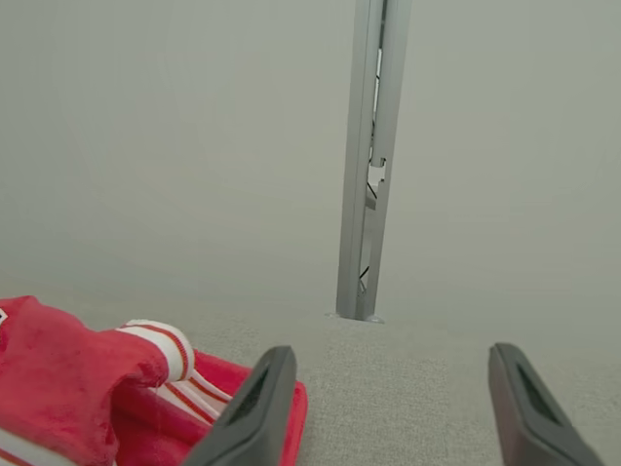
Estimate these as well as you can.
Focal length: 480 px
Operator: Point x=261, y=464 is how far from point x=113, y=72?
[A] 83.2 cm
[B] 45.0 cm
Robot: [A]
Operator: How far away from the viewer does point x=483, y=5 sit?
[A] 44.6 cm
[B] 68.3 cm
[C] 104.8 cm
Robot: [B]
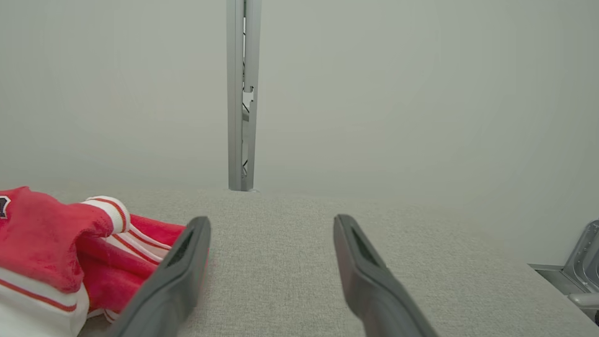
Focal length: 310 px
Operator: Point x=348, y=326 is how far from point x=353, y=92?
[A] 120.9 cm
[B] 60.0 cm
[C] 29.8 cm
Robot: [B]
Operator: How far away from the viewer does point x=209, y=98 sit?
[A] 73.7 cm
[B] 27.9 cm
[C] 45.4 cm
Robot: [A]
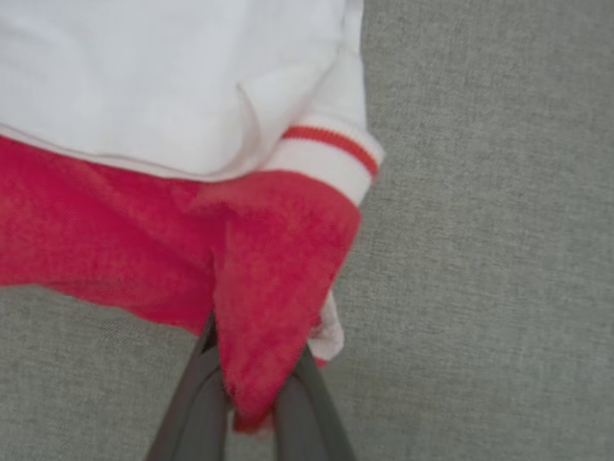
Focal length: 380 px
Operator: Point x=399, y=123 is how far from point x=591, y=443?
[A] 25.8 cm
[B] 96.2 cm
[C] 13.4 cm
[D] 49.8 cm
Robot: [C]
Operator: How far away from the viewer does point x=399, y=123 sit?
[A] 9.5 cm
[B] 14.6 cm
Robot: [B]
